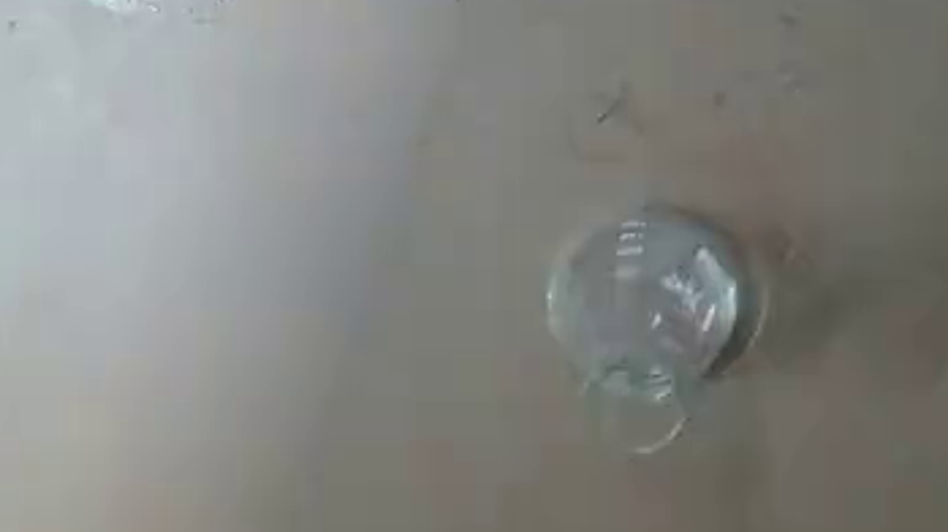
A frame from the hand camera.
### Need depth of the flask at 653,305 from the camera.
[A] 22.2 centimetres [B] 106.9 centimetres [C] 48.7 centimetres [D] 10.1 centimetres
C

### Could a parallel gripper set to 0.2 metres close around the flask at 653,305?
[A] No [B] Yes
B

